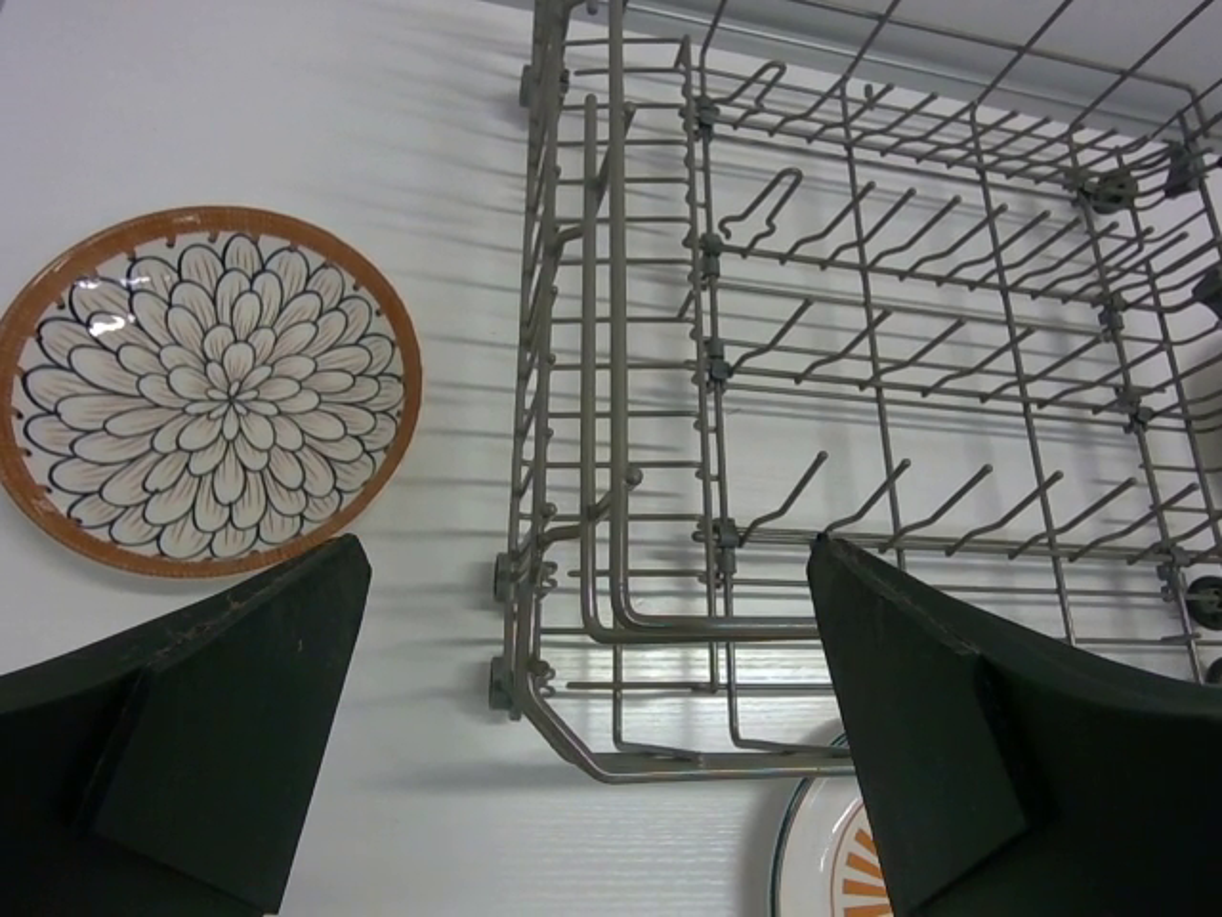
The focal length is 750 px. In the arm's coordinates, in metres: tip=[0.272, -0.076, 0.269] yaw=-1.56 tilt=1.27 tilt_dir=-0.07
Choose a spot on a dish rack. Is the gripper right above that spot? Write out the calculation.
Dish rack: at (842, 386)
Going straight down, the gripper lands at: (479, 686)
Gap right in the picture ~ 0.225 m
Gap up in the picture ~ 0.194 m
Picture right, in the arm's axes = (cos(yaw), sin(yaw)) = (cos(-1.56), sin(-1.56)) = (0.011, -1.000)
Picture up, in the arm's axes = (-sin(yaw), cos(yaw)) = (1.000, 0.011)
Move = gap right * picture right + gap up * picture up = 0.225 * (0.011, -1.000) + 0.194 * (1.000, 0.011) = (0.196, -0.223) m
Goal = tip + move = (0.272, -0.076) + (0.196, -0.223) = (0.468, -0.299) m
Length of the move = sqrt(0.196**2 + (-0.223)**2) = 0.297 m
Lined up (within 0.02 m)? 0.297 >= 0.02, so no
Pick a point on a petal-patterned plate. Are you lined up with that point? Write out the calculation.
Petal-patterned plate: at (210, 363)
Going straight down, the gripper lands at: (479, 686)
Gap right in the picture ~ -0.156 m
Gap up in the picture ~ 0.165 m
Picture right, in the arm's axes = (cos(yaw), sin(yaw)) = (cos(-1.56), sin(-1.56)) = (0.011, -1.000)
Picture up, in the arm's axes = (-sin(yaw), cos(yaw)) = (1.000, 0.011)
Move = gap right * picture right + gap up * picture up = -0.156 * (0.011, -1.000) + 0.165 * (1.000, 0.011) = (0.163, 0.158) m
Goal = tip + move = (0.272, -0.076) + (0.163, 0.158) = (0.435, 0.082) m
Length of the move = sqrt(0.163**2 + 0.158**2) = 0.227 m
Lined up (within 0.02 m)? 0.227 >= 0.02, so no
